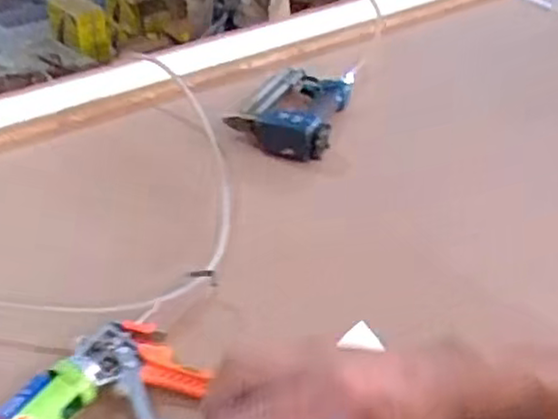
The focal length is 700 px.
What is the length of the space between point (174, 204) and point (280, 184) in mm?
279

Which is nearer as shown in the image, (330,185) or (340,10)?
(330,185)

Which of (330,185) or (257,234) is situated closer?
(257,234)

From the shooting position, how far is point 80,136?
1.149 meters

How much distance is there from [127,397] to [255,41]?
30.88 inches

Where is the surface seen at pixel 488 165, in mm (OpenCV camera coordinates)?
(337, -70, 1141)

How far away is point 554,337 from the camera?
1.046m

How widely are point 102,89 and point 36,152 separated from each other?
0.154 metres

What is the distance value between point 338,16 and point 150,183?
1.662 ft

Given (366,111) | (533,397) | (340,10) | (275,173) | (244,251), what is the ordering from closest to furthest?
1. (533,397)
2. (244,251)
3. (275,173)
4. (366,111)
5. (340,10)

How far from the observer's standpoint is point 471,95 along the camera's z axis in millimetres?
1215

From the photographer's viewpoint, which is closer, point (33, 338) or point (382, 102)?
point (33, 338)

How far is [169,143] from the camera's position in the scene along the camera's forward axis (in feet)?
3.945

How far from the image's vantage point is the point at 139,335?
2.573ft

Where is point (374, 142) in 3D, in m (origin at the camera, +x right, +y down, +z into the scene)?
(0.150, -0.106, 1.108)

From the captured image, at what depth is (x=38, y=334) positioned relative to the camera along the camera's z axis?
79.7 cm

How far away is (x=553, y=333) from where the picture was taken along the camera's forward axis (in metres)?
1.046

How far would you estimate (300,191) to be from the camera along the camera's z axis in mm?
984

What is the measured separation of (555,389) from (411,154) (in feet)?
2.311

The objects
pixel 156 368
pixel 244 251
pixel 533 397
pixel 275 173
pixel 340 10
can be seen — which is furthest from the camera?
pixel 340 10

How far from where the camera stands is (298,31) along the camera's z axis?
1348 millimetres

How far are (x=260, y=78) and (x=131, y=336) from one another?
0.739 meters

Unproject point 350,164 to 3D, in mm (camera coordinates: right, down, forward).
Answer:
(108, -69, 1073)
